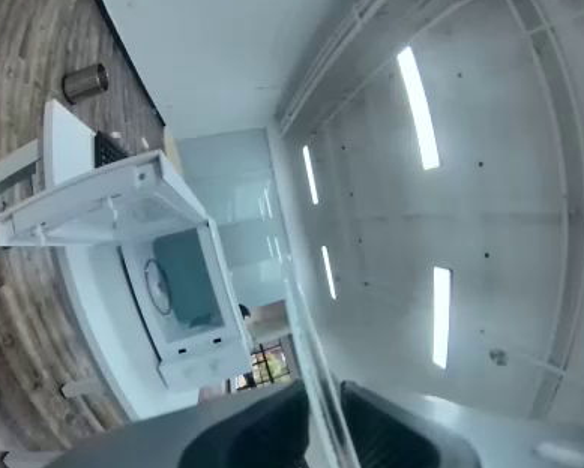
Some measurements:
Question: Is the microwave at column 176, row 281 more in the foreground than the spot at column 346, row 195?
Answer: Yep.

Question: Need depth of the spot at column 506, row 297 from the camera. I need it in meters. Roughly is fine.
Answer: The spot at column 506, row 297 sits about 1.74 m away.

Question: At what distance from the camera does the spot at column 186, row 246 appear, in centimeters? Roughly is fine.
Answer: It's about 75 cm away.

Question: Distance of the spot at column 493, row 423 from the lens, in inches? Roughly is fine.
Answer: 64 in, roughly.

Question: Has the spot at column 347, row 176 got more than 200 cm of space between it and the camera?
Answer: Yep.

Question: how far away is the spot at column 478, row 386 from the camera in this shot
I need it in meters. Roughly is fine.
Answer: 1.98 m, roughly.

